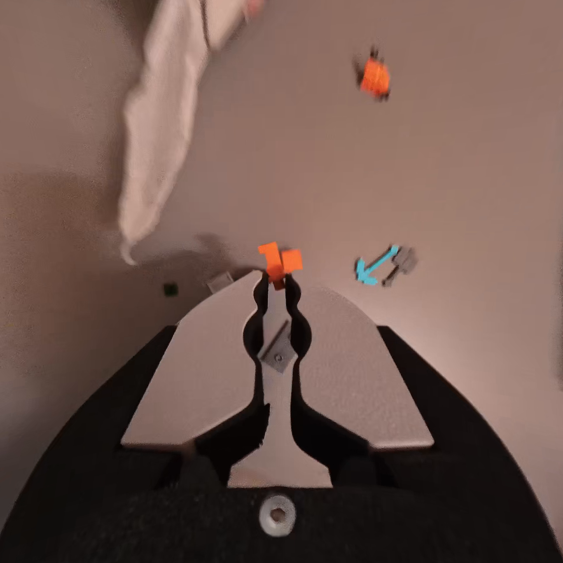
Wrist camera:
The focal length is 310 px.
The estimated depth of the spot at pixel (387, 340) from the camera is 0.09 m.
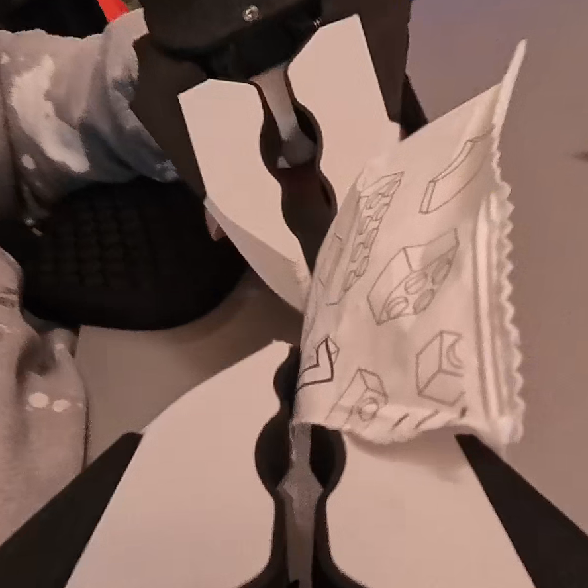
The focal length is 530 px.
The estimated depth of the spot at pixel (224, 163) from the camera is 0.18 m.
